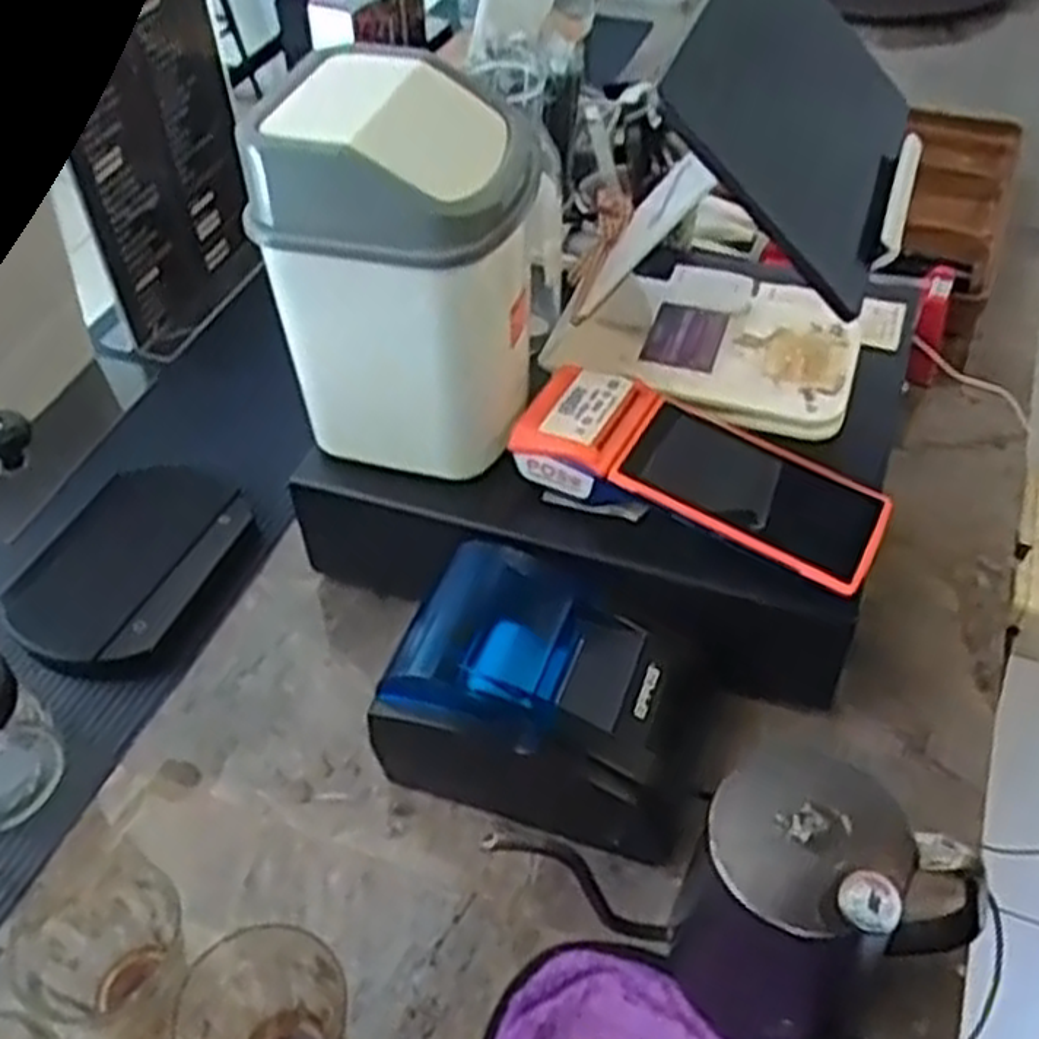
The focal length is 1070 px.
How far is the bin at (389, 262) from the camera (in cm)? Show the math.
Edge pixels: (392, 46), (392, 470)
Real size ≈ 25.0 cm
Size in pixels = 470 - 46 = 424 px
Distance from the camera = focal length · real size / size in pixels = 1070 · 25.0 / 424 = 63.1 cm
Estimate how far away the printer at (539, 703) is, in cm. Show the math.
Edge pixels: (398, 644), (703, 745)
Real size ≈ 18.8 cm
Size in pixels = √((703 - 398)² + (745 - 644)²) = 321 px
Distance from the camera = focal length · real size / size in pixels = 1070 · 18.8 / 321 = 62.7 cm
